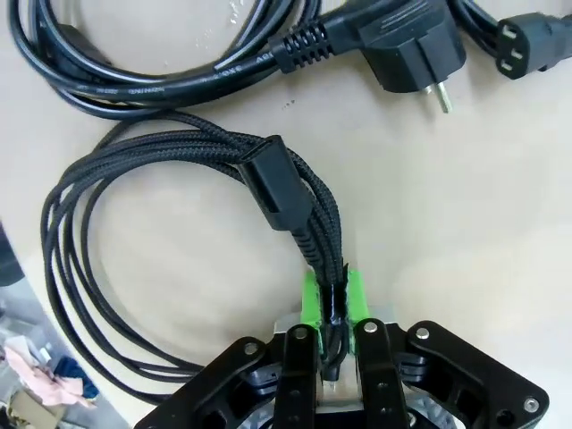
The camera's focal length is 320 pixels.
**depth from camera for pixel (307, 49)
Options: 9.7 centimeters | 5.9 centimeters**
9.7 centimeters

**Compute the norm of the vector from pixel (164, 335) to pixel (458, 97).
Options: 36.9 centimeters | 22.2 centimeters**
22.2 centimeters

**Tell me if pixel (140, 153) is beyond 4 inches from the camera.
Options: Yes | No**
Yes

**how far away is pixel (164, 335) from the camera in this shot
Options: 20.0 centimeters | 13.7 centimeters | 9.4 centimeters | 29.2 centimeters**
20.0 centimeters

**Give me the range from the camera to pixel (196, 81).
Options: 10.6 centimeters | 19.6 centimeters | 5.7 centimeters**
10.6 centimeters

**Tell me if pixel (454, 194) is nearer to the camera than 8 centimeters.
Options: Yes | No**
No

